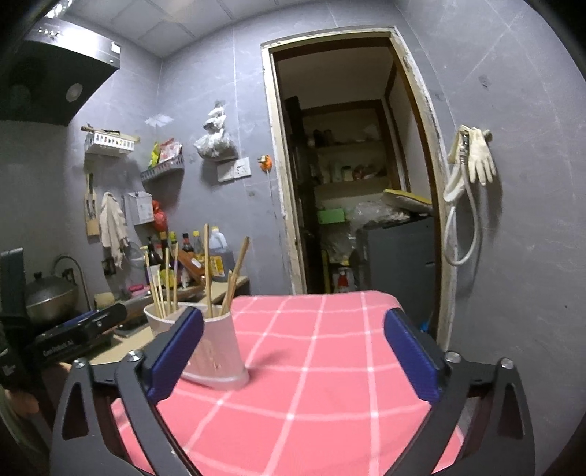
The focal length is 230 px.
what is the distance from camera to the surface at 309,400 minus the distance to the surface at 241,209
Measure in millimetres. -763 mm
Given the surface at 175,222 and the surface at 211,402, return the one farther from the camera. the surface at 175,222
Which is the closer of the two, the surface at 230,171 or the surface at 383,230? the surface at 230,171
